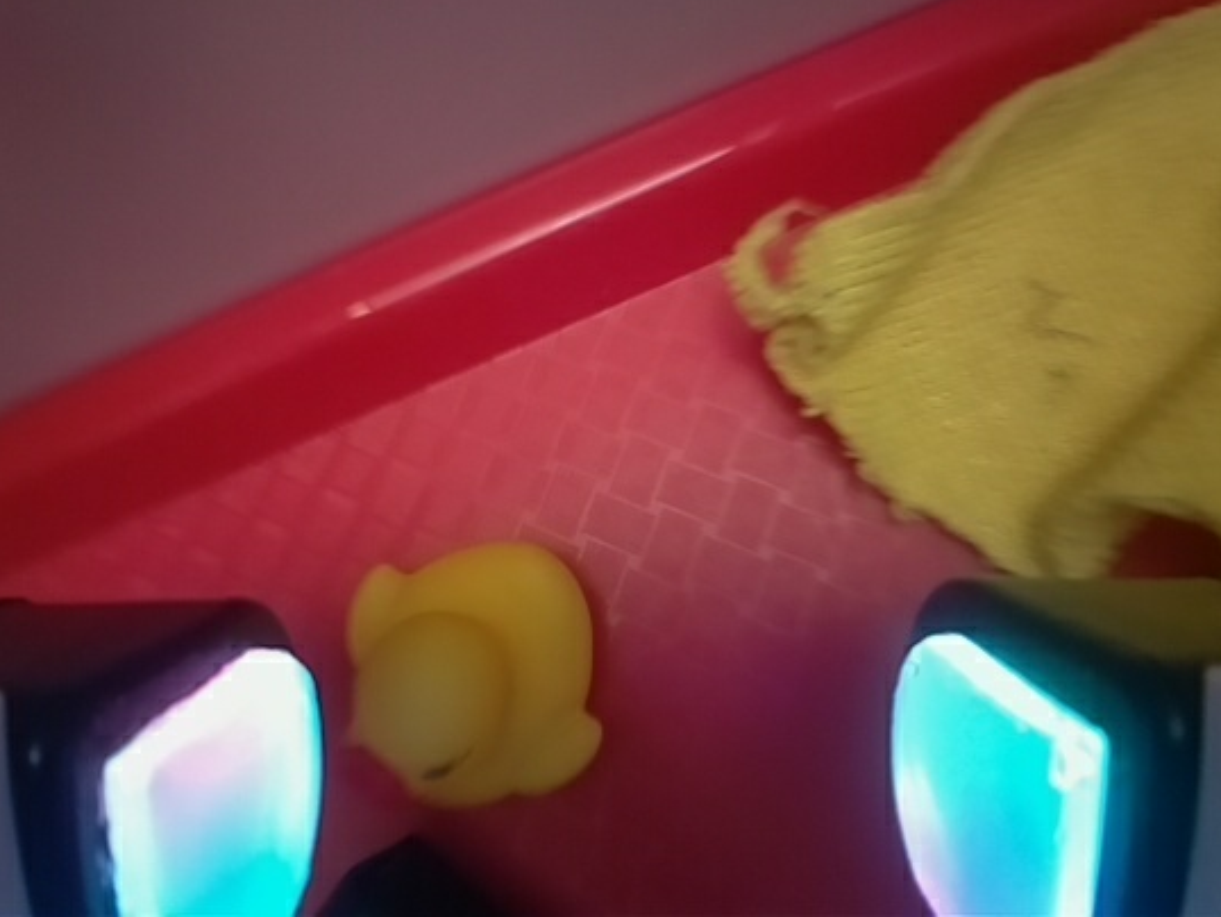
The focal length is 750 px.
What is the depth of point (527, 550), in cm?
10.7
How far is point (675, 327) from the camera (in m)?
0.122
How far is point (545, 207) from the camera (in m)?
0.118
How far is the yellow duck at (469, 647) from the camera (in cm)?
10.4
